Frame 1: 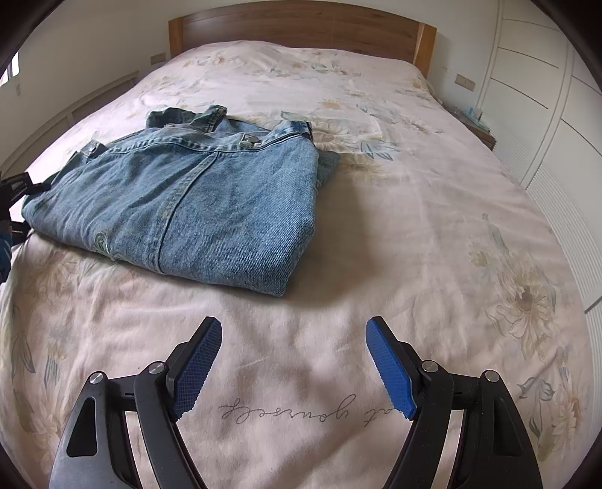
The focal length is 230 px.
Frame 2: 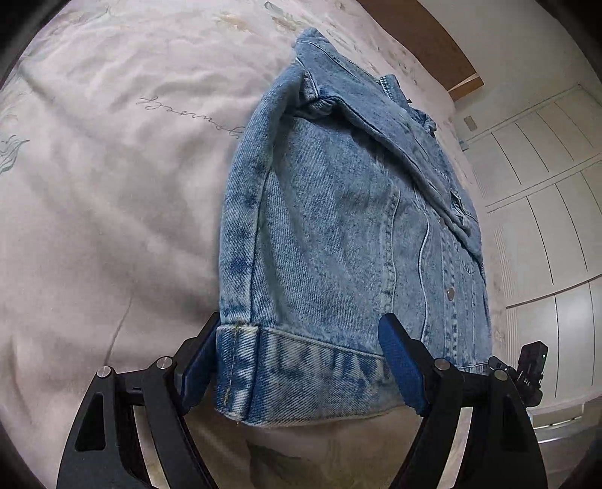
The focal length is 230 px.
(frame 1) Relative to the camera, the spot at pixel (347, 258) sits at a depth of 180 mm.
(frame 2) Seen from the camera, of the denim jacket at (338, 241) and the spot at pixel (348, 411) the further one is the denim jacket at (338, 241).
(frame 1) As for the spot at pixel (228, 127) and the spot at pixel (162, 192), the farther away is the spot at pixel (228, 127).
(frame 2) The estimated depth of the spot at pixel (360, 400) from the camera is 112 mm.
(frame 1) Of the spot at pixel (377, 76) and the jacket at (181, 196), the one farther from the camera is the spot at pixel (377, 76).
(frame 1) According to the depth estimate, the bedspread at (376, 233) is 197 mm from the camera.
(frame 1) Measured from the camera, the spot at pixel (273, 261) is 145 mm away.
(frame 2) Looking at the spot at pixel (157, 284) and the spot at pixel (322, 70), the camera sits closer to the spot at pixel (157, 284).
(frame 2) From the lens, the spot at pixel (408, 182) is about 246 mm away.
